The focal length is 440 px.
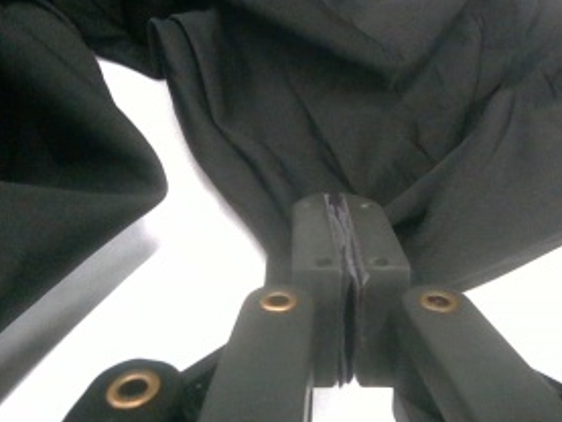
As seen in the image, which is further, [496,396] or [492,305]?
[492,305]

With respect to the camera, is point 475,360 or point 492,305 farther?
point 492,305

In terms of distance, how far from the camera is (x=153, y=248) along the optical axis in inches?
4.37

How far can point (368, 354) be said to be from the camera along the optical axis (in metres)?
0.08

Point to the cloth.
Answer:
(335,114)

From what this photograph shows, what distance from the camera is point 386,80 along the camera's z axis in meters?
0.17

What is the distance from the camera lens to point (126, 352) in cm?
10.1

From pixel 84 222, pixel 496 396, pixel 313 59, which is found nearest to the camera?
pixel 496 396

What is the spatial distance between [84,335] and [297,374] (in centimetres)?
6.3

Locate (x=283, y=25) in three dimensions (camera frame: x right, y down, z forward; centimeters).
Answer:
(0.1, -6.8, 16.1)

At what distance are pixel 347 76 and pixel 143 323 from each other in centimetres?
11.4

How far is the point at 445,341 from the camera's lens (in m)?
0.06

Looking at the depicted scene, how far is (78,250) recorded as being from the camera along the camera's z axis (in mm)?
99

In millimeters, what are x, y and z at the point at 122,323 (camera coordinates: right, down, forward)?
(-37, 26, 104)

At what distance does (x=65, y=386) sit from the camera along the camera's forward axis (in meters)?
0.10

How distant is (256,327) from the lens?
6.6cm

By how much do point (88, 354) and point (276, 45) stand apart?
0.12 meters
